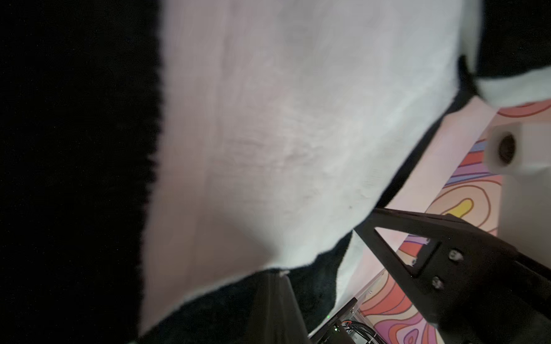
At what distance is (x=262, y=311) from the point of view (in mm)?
72

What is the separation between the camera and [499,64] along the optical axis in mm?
79

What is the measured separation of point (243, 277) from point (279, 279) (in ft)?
0.056

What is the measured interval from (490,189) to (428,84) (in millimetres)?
568

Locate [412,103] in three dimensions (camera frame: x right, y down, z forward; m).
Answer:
(0.056, -0.026, 0.086)

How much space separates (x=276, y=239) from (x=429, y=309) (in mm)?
133

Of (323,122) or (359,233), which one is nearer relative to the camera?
(323,122)

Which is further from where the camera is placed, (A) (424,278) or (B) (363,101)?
(A) (424,278)

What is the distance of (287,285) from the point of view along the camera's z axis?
0.085 metres

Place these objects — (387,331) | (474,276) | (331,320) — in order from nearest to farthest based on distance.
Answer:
(474,276) < (331,320) < (387,331)

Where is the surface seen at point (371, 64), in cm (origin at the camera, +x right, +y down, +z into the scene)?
(2.8, -3.0, 6.2)

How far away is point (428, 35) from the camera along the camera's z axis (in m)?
0.071

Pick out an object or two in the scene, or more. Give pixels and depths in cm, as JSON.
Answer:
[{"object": "cloth", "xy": [281, 116], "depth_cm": 5.8}]

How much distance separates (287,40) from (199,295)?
8.9 cm

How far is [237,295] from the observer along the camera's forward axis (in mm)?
97

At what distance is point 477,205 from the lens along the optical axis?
0.488 metres

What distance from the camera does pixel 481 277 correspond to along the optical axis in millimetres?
136

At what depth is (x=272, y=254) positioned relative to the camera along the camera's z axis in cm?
9.9
